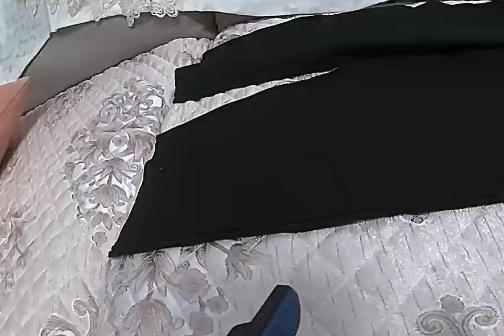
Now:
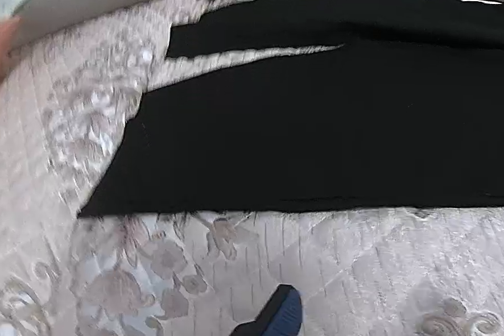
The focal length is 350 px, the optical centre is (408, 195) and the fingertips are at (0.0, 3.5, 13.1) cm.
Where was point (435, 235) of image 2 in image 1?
[431, 237]
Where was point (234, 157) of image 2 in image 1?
[244, 187]
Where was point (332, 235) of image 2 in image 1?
[336, 248]
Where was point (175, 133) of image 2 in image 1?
[189, 170]
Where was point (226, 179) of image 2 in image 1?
[238, 208]
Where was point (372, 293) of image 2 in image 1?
[375, 297]
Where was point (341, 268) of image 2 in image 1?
[345, 277]
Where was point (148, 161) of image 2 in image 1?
[167, 199]
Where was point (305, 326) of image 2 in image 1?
[316, 331]
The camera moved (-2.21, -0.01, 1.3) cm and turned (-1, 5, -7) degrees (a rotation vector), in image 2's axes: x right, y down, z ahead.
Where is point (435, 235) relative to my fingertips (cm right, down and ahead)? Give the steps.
Match in image 1: (431, 237)
Lens distortion: small
Corrected for the turn = (431, 237) rotated by (1, -5, 7) degrees = (396, 231)
Disparity in x = 396 - 435 = -39 px
Pixels from centre = 396 - 408 = -12 px
Depth = (focal length * move right - pixels from centre * move ahead) / disparity = (350 * (-2.21) - (-12) * 1.3) / (-39) = (-773.5 - (-15.6)) / (-39) = -757.9 / (-39) = 19.4 cm
Right of the camera = (x - centre x) * depth / focal length = (435 - 408) * 19.4 / 350 = 1.5 cm
Down from the camera = (y - centre y) * depth / focal length = (235 - 195) * 19.4 / 350 = 2.2 cm
From the fingertips = (right, down, depth) - fingertips = (1.5, 2.2, 19.4) - (0.0, 3.5, 13.1) = (1.5, -1.3, 6.3) cm
Between the fingers? no
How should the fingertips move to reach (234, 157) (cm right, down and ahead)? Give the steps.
Match in image 1: (244, 187)
Lens distortion: significant, but it mostly cancels in the depth
Corrected for the turn = (244, 187) rotated by (1, -5, 7) degrees = (208, 158)
Disparity in x = 208 - 234 = -26 px
Pixels from centre = 208 - 408 = -200 px
Depth = (focal length * move right - pixels from centre * move ahead) / disparity = (350 * (-2.21) - (-200) * 1.3) / (-26) = (-773.5 - (-260)) / (-26) = -513.5 / (-26) = 19.8 cm
Right of the camera: about -10.9 cm
Down from the camera: about -2.3 cm
From the fingertips = (right, down, depth) - fingertips = (-10.9, -2.3, 19.8) - (0.0, 3.5, 13.1) = (-10.9, -5.8, 6.7) cm
Between the fingers? no
